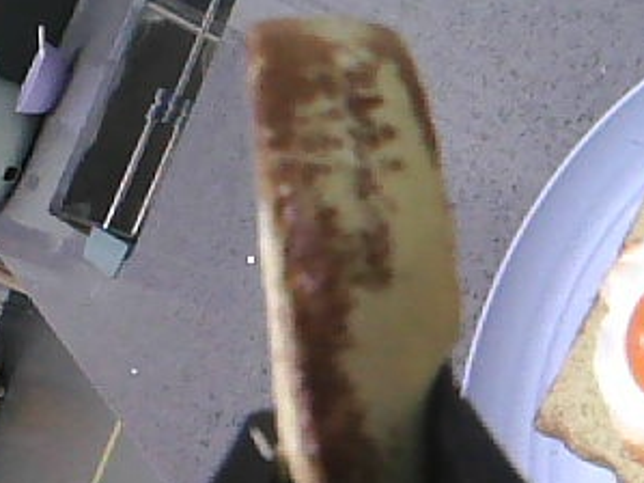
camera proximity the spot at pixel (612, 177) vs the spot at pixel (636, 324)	the spot at pixel (636, 324)
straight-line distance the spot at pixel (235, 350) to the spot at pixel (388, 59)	570 mm
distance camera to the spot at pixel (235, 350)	671 mm
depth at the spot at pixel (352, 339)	98 mm
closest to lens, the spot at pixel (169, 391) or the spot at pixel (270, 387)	the spot at pixel (270, 387)
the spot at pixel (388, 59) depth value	112 mm
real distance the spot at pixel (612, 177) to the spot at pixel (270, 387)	291 mm
